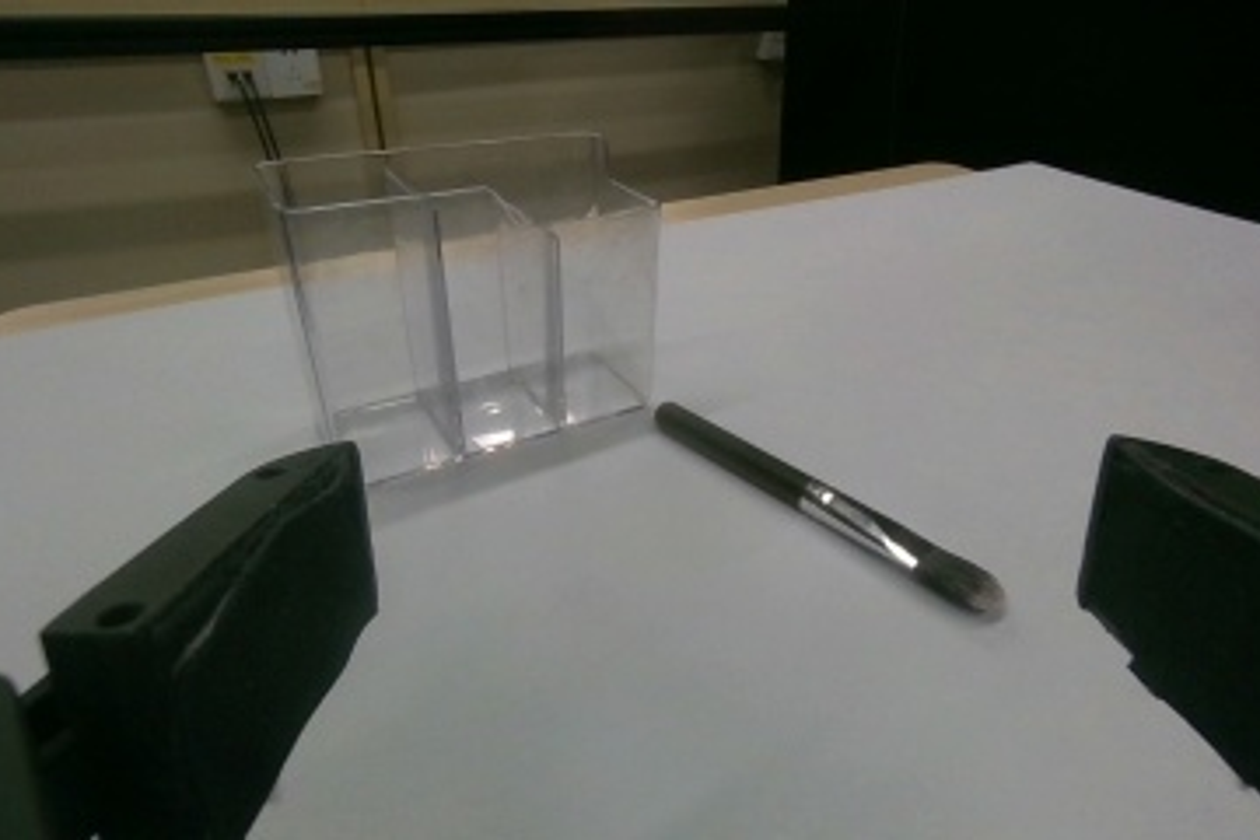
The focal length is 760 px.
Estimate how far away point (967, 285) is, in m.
0.447
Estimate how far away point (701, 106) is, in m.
1.790
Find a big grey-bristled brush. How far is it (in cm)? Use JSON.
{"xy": [946, 572], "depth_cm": 23.1}
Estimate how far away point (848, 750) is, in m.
0.190
